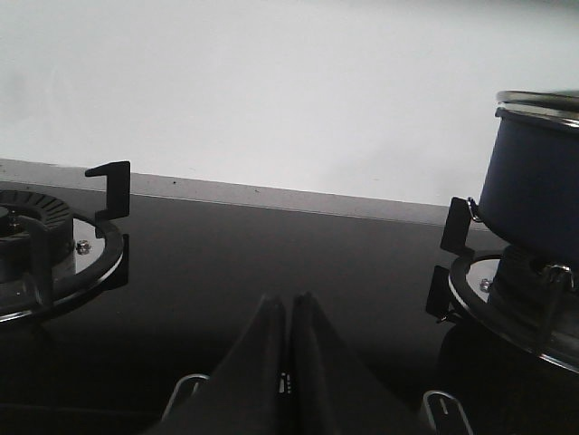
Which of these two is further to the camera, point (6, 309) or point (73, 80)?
point (73, 80)

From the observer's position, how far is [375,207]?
55.7 cm

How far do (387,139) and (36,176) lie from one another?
16.68 inches

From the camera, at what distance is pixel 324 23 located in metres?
0.521

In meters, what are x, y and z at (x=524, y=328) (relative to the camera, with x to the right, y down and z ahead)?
(0.159, 0.087, 0.305)

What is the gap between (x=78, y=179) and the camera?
1.710 ft

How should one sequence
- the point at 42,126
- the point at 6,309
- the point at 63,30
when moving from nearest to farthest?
1. the point at 6,309
2. the point at 63,30
3. the point at 42,126

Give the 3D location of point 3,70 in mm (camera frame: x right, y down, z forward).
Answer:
(-335, -151, 526)

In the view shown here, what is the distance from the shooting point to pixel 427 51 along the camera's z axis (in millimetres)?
537

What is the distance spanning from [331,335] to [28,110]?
0.572 m

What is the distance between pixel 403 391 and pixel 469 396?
0.038 metres

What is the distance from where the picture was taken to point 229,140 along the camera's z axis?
56.5cm

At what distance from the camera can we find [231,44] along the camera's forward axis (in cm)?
52.4

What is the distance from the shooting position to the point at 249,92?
545mm

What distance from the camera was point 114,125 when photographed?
0.552 m

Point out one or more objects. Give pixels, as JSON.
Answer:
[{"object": "grate", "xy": [55, 245]}]

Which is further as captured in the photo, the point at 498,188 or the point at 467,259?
the point at 467,259

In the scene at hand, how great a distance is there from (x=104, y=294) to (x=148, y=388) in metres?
0.097
